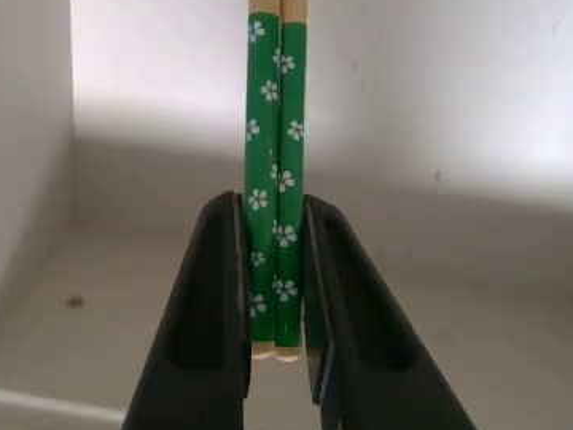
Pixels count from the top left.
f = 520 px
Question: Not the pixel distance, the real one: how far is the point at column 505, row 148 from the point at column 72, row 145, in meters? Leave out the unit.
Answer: 0.232

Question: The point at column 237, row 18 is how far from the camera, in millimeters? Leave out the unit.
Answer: 250

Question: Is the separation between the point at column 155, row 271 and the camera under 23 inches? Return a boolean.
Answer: True

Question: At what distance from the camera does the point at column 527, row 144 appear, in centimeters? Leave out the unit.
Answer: 28.3

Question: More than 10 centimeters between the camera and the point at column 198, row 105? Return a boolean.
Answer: True

